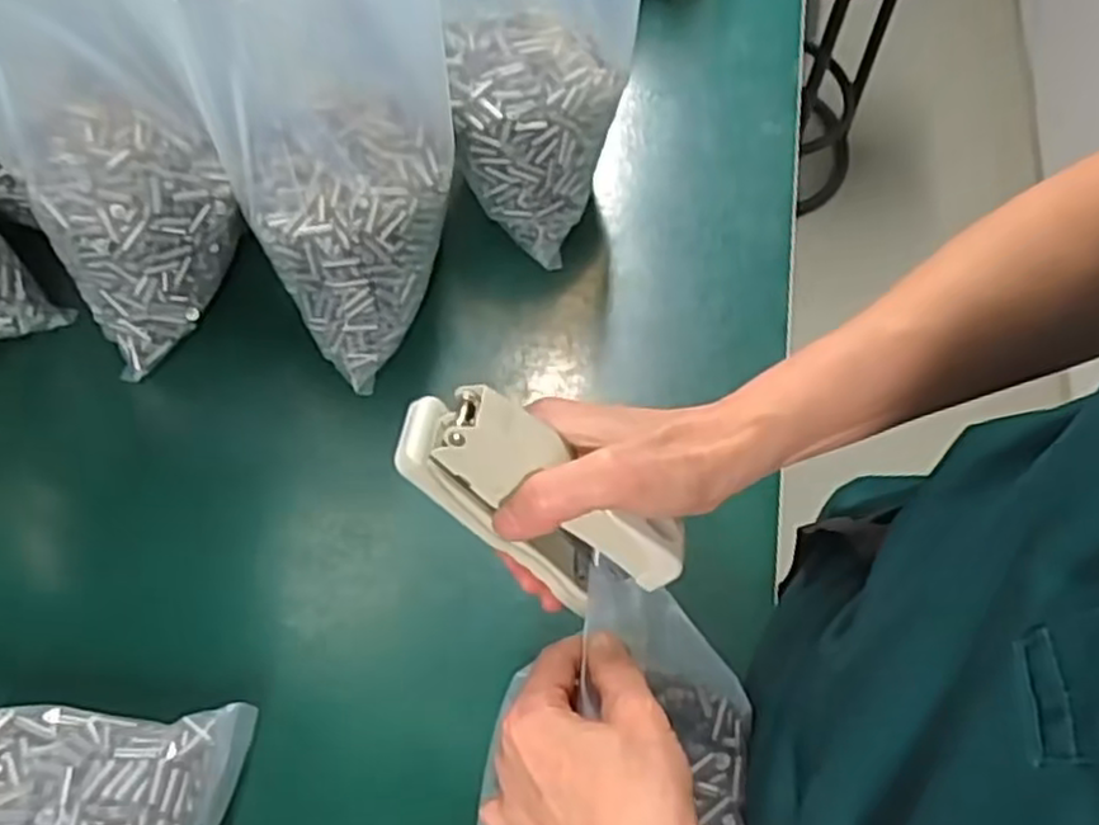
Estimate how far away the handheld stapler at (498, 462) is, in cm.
34.4
